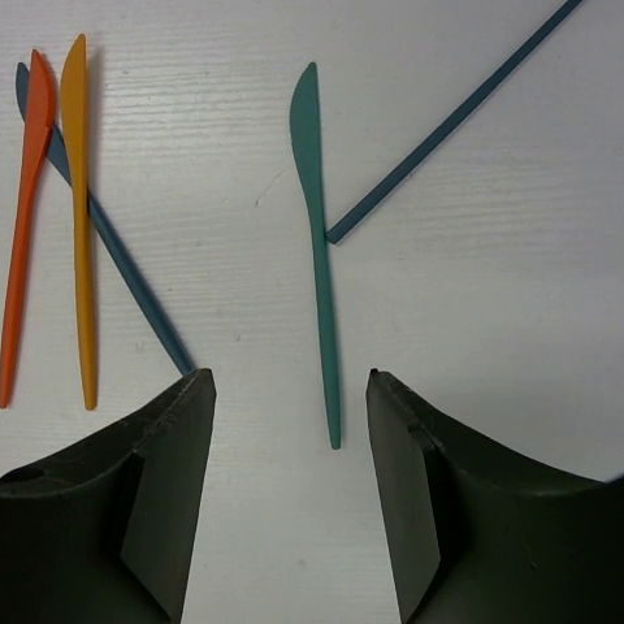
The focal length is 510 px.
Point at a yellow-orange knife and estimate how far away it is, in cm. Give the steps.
Position in the image: (74, 74)
Edges: (72, 47), (83, 397)
Span in pixels = sqrt((83 - 72)**2 + (397 - 47)**2) = 350 px
Real span ~ 17.6 cm
Depth = focal length * real span / span in pixels = 510 * 17.6 / 350 = 25.6 cm
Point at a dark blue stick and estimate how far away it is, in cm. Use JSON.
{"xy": [349, 221], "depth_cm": 24.6}
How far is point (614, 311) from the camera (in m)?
0.241
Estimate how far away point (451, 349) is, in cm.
25.2
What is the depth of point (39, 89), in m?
0.252
